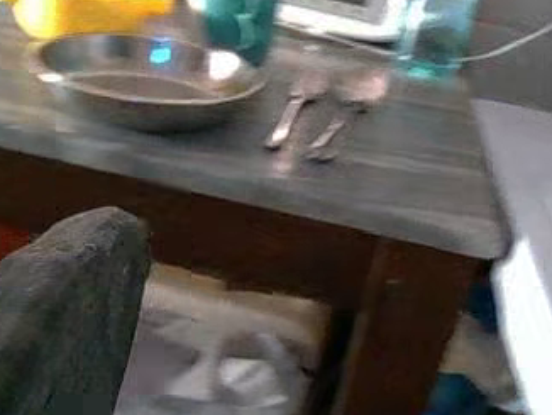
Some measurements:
Point to a spoon. Write 'can't see it' for anything that's not in the picture.
(371, 85)
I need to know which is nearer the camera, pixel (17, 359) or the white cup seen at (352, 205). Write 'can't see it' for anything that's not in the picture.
can't see it
